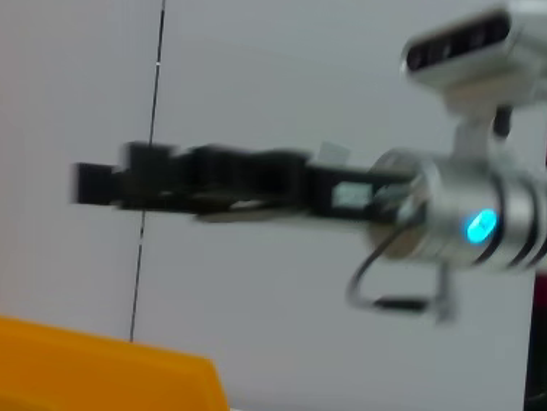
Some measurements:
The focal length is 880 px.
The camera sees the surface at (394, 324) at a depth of 863 millimeters.
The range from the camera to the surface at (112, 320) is 893 millimeters.
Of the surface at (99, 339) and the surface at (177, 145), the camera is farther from the surface at (177, 145).
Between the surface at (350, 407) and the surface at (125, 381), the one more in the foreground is the surface at (125, 381).
